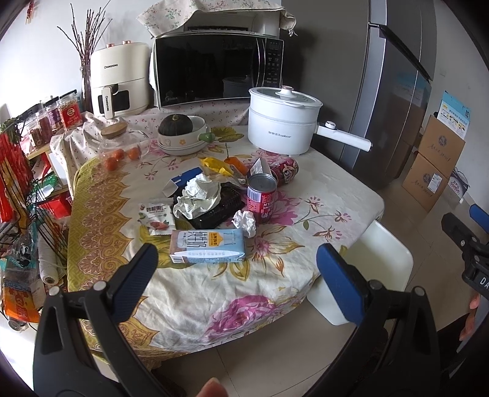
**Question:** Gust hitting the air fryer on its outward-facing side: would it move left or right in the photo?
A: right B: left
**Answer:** A

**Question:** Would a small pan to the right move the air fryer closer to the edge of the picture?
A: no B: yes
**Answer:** B

